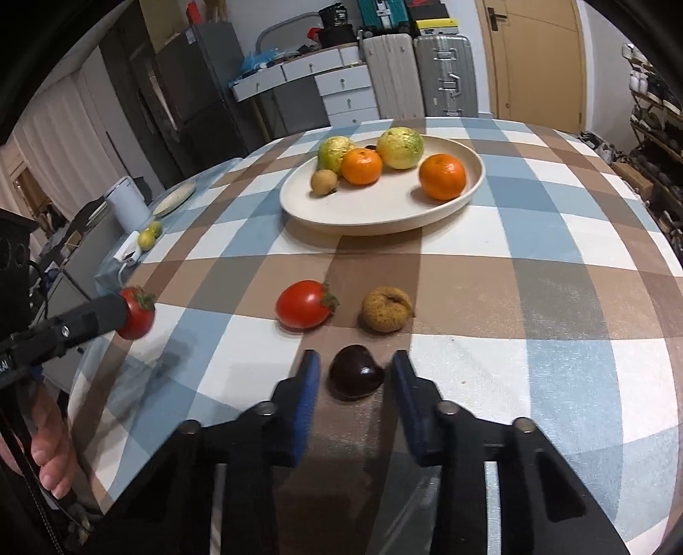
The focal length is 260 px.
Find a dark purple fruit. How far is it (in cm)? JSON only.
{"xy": [354, 378], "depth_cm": 12.0}
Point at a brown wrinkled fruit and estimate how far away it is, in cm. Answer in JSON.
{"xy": [385, 308], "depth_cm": 13.7}
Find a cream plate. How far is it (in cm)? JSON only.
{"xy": [363, 211], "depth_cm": 23.0}
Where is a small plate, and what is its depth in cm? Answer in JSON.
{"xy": [174, 197], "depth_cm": 76.3}
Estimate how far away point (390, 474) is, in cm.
10.0
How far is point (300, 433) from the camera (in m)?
0.078
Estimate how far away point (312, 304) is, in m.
0.153
